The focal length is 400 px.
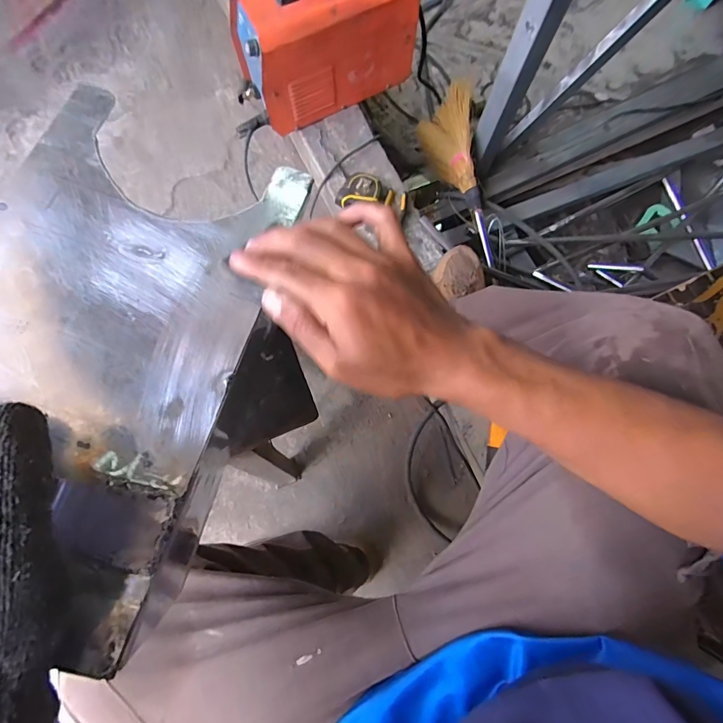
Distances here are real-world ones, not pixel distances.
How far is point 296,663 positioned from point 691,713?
10.96 inches

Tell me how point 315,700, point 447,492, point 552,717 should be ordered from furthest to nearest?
point 447,492
point 315,700
point 552,717

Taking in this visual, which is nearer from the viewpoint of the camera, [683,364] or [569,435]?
[569,435]

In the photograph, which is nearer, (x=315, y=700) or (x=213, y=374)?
(x=213, y=374)

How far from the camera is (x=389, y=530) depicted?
0.802 metres

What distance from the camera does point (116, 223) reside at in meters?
0.268

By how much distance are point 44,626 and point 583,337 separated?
0.377 m

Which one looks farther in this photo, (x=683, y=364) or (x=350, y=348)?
(x=683, y=364)

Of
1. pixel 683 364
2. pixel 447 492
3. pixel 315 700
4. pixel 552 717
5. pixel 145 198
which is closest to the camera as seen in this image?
pixel 552 717

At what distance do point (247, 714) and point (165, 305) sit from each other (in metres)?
0.345

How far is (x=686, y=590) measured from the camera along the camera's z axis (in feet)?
1.000

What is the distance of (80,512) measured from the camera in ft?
0.694

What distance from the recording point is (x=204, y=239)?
28.1cm

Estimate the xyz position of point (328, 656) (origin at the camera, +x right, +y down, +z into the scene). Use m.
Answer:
(-0.028, 0.251, 0.339)

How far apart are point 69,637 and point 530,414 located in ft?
0.903

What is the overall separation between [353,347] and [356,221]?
0.100 m

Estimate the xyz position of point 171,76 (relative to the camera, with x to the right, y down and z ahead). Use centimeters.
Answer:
(-47.9, -71.8, 100.5)

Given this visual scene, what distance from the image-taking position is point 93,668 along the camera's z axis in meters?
0.204

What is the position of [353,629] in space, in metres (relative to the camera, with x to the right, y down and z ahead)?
(-0.007, 0.234, 0.348)

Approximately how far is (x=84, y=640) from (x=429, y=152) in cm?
113.6

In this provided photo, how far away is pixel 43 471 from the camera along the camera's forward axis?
0.168 metres

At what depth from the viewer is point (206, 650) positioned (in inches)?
14.00

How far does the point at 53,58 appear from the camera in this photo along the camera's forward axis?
3.372ft
